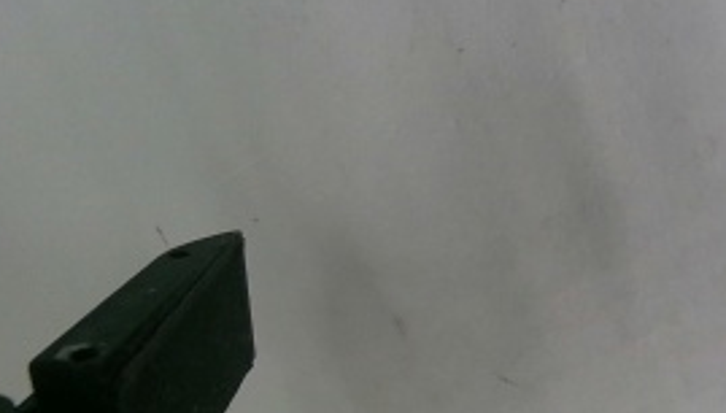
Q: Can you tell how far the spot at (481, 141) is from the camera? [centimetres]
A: 13 cm.
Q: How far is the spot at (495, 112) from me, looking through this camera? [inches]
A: 5 in.
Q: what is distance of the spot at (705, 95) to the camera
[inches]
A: 5 in.
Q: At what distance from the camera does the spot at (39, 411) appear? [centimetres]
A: 7 cm.
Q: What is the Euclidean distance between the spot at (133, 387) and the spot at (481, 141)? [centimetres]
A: 9 cm.
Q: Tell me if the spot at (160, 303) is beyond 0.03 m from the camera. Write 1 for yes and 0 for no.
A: 1
